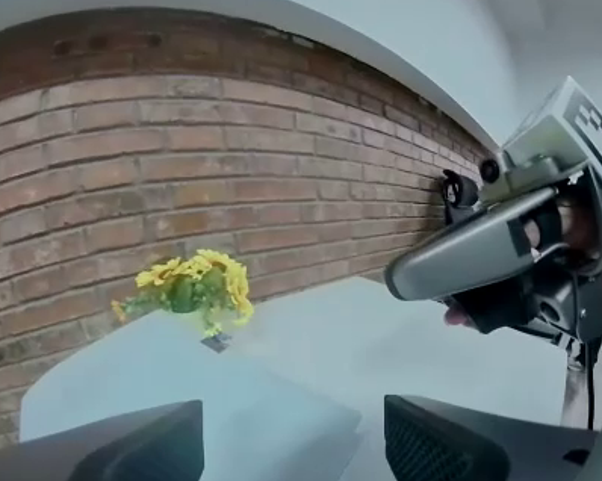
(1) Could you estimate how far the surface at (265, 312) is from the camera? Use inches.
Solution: The camera is 19.8 in from the surface at (265, 312).
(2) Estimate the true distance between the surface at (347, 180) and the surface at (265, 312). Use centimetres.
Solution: Looks like 44.6 cm.
